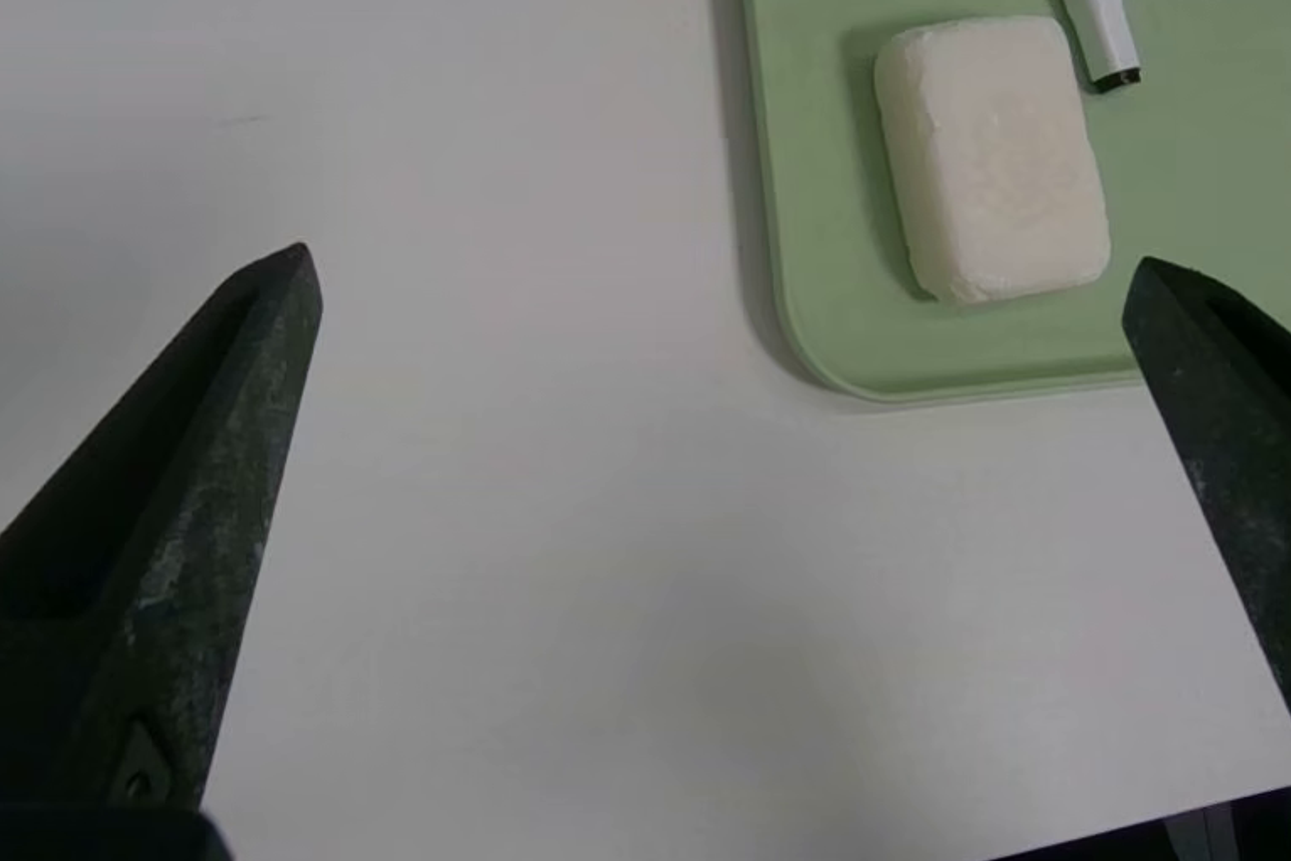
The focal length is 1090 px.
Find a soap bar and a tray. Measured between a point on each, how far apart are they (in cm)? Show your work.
Soap bar: at (978, 88), depth ≈ 32.6 cm
Tray: at (1285, 155), depth ≈ 38.9 cm
Difference in the image plane ≈ 13.2 cm
Depth difference = 38.9 − 32.6 = 6.3 cm
Distance = √(difference in the image plane² + depth difference²) = √(13.2² + 6.3²) = 14.6 cm
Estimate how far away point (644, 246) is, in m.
0.32
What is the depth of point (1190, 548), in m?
0.36
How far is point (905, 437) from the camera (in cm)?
33.8
